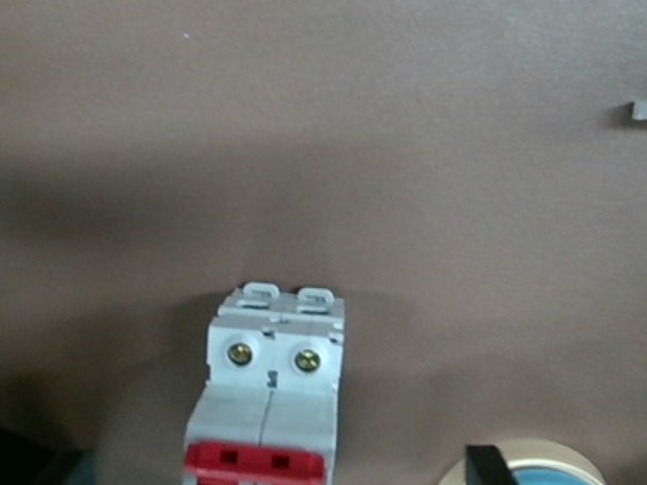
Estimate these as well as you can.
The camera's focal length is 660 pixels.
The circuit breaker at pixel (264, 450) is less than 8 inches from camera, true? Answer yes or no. Yes.
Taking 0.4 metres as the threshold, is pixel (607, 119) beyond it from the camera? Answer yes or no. No.
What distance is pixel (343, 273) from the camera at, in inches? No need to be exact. That's 8 inches.
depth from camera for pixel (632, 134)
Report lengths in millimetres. It's roughly 197 millimetres from the lens.
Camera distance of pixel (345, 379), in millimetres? Somewhere near 220 millimetres.
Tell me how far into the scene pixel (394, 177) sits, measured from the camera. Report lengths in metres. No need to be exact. Depth: 0.20 metres.
